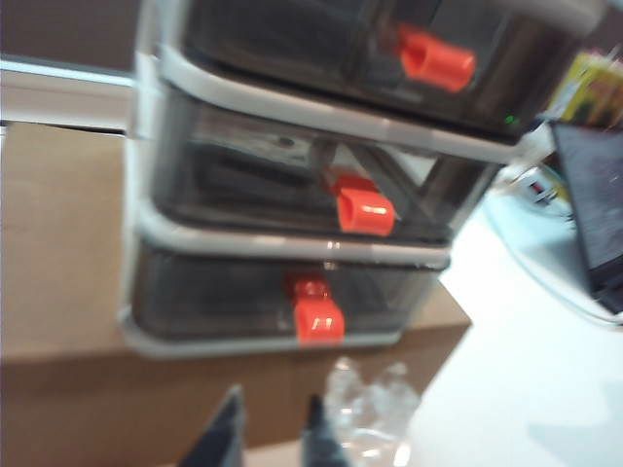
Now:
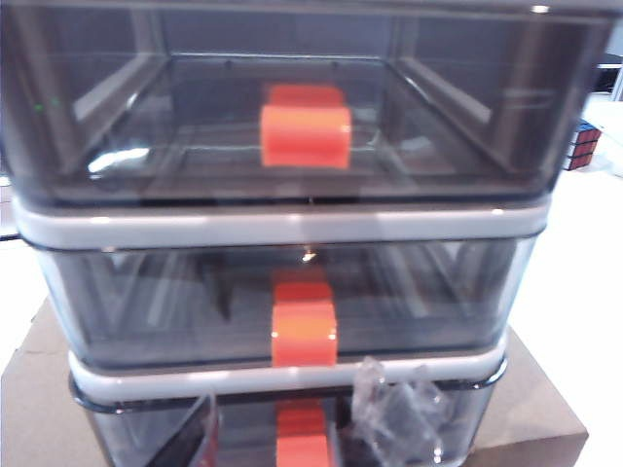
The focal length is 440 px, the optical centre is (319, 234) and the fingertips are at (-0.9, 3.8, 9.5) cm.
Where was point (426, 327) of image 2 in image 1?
[397, 224]
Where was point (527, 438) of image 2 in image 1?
[436, 323]
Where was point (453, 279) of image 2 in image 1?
[421, 194]
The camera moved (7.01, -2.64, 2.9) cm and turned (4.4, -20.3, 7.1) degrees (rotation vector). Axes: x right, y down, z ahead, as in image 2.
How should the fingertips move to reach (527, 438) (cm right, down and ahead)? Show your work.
Match in image 1: (436, 323)
Lens distortion: small
Corrected for the turn = (436, 323) rotated by (-4.4, 20.3, -7.1) degrees = (649, 350)
Disparity in x = 649 - 527 = 122 px
Pixels from centre = 649 - 319 = 330 px
Depth = (focal length × move right - pixels from centre × move ahead) / disparity = (440 × 7.01 - 330 × 2.9) / 122 = (3084.4 - 957) / 122 = 2127.4 / 122 = 17.4 cm
Right of the camera = (x - centre x) × depth / focal length = (527 - 319) × 17.4 / 440 = 8.2 cm
Down from the camera = (y - centre y) × depth / focal length = (438 - 234) × 17.4 / 440 = 8.1 cm
From the fingertips = (right, down, depth) - fingertips = (8.2, 8.1, 17.4) - (-0.9, 3.8, 9.5) = (9.1, 4.3, 7.9) cm
Between the fingers? no
